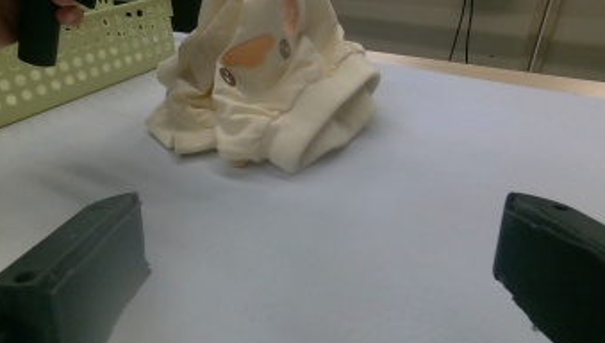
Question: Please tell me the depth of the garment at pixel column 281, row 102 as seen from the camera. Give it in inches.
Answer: About 10.9 inches from the camera.

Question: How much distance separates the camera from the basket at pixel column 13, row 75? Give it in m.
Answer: I'd estimate 0.355 metres.

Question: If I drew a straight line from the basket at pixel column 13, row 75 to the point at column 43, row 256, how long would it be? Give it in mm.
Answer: 388 millimetres or so.

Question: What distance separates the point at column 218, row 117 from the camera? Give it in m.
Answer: Its depth is about 0.275 metres.

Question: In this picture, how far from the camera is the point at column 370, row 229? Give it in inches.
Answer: 8.9 inches from the camera.

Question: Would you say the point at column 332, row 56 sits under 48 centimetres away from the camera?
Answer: yes

